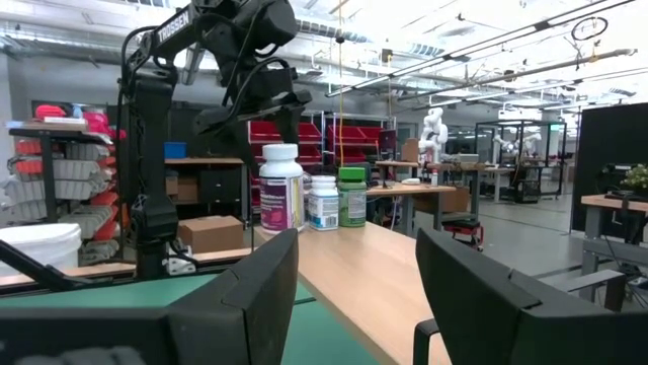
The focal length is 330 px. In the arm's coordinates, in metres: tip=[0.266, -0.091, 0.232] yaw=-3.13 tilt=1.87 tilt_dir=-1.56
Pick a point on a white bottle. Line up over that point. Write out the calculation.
White bottle: pixel (325, 196)
Going straight down, the gripper lands: below the image
Error right in the image ~ -0.009 m
Error up in the image ~ 0.393 m
Image right, in the arm's axes = (cos(yaw), sin(yaw)) = (cos(-3.13), sin(-3.13)) = (-1.000, -0.012)
Image up, in the arm's axes = (-sin(yaw), cos(yaw)) = (0.012, -1.000)
Move = error right * image right + error up * image up = -0.009 * (-1.000, -0.012) + 0.393 * (0.012, -1.000) = (0.014, -0.393) m
Goal = tip + move = (0.266, -0.091) + (0.014, -0.393) = (0.280, -0.484) m
Distance to move = sqrt(0.014**2 + (-0.393)**2) = 0.393 m
Already lined up (within 0.02 m)? 0.393 >= 0.02, so no
